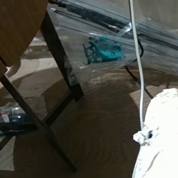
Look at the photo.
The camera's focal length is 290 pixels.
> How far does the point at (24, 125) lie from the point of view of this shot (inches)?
34.4
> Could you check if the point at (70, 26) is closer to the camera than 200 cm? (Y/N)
Y
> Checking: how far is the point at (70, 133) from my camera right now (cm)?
87.3
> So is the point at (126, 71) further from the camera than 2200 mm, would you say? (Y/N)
N
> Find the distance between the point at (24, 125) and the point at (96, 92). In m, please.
0.229
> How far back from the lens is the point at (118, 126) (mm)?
851
